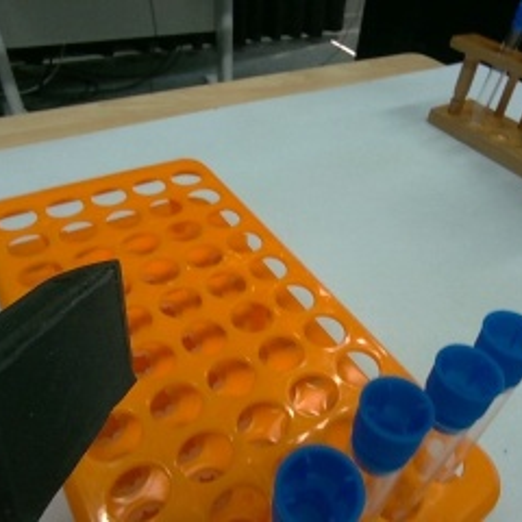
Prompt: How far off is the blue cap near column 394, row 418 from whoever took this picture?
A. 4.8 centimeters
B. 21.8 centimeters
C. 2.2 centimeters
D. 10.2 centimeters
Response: D

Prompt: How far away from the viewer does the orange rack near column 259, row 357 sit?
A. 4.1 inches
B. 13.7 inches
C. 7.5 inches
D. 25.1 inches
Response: C

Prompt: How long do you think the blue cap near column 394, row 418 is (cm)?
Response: 2.1 centimeters

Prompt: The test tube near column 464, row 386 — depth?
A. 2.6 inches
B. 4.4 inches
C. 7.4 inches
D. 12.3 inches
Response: B

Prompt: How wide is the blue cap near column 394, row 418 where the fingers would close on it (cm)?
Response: 1.4 centimeters

